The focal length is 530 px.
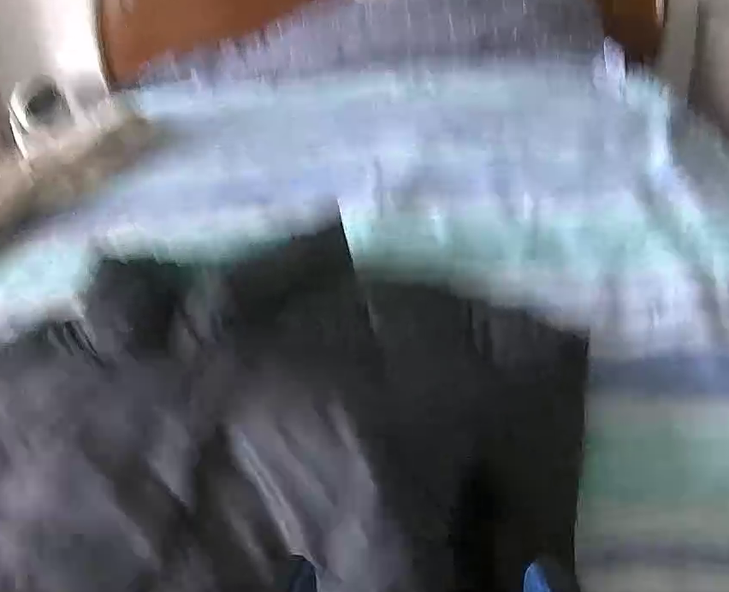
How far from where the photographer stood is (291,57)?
1.300m

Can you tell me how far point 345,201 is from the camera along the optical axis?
53.8 centimetres

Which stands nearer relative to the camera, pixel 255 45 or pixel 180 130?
pixel 180 130

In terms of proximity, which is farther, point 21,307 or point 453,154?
point 453,154

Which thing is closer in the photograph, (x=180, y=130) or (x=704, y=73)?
(x=180, y=130)

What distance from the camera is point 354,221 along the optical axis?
1.627ft

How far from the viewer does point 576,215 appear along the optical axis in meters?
0.465

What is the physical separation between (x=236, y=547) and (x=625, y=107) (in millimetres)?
948

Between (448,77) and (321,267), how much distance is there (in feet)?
2.680

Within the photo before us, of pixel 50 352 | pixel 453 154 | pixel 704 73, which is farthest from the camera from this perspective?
pixel 704 73

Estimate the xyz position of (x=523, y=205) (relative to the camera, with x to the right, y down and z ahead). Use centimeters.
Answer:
(15.1, -9.3, 49.2)

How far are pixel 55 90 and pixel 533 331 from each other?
2.075m

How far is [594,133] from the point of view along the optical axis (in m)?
0.699

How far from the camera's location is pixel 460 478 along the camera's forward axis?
7.69 inches

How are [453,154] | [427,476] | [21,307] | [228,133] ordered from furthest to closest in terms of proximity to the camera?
[228,133] > [453,154] > [21,307] > [427,476]

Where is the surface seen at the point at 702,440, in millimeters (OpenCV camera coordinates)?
(186, 71, 237)

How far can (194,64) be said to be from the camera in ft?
4.915

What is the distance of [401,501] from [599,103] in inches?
35.40

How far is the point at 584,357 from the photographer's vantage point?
277 millimetres

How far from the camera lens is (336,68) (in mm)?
1218

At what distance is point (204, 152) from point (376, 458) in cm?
71.7

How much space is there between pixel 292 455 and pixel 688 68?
1902mm

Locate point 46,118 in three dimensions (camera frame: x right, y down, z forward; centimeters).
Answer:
(-120.2, -75.0, 166.1)
